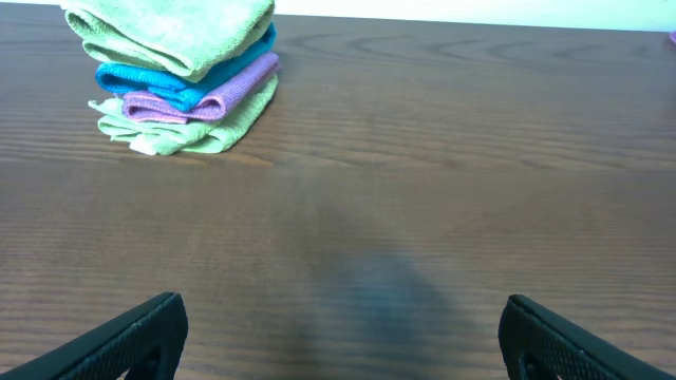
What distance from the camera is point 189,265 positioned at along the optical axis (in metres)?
0.240

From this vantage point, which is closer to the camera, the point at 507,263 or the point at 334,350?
the point at 334,350

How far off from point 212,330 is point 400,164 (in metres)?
0.209

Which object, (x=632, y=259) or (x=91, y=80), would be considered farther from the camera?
(x=91, y=80)

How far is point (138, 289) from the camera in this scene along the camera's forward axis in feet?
0.743

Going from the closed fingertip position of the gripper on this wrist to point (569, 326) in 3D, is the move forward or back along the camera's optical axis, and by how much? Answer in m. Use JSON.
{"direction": "back", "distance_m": 0.022}

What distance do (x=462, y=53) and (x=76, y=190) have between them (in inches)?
19.22

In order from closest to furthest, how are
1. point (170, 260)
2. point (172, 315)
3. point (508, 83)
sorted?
point (172, 315) → point (170, 260) → point (508, 83)

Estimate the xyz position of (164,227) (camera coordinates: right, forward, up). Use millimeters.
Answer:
(-135, 261, -28)

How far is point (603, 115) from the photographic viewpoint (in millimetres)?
401

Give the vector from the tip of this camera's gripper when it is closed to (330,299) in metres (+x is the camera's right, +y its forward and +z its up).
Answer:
(-0.006, 0.134, -0.039)

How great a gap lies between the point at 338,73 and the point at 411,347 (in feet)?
1.096

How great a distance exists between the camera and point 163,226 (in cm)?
26.1

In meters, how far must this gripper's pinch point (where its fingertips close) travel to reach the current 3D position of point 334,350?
0.129

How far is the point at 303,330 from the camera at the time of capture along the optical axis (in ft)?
0.704

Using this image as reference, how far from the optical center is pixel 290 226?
26.9cm

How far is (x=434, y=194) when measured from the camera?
0.299m

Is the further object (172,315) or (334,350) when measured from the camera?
(334,350)

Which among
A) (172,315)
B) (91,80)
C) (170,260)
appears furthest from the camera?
(91,80)

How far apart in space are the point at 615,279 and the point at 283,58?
41.9cm

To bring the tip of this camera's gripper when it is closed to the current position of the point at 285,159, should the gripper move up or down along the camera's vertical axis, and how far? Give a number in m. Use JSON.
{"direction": "up", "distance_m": 0.063}

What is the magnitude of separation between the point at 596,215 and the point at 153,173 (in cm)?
38.6

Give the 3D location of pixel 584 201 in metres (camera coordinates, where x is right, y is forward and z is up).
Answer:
(0.218, 0.304, -0.009)

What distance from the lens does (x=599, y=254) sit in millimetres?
266

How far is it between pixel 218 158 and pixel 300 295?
0.157 metres

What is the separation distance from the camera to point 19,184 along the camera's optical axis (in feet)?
0.924

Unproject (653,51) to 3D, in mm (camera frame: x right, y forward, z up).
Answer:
(490, 533, 219)
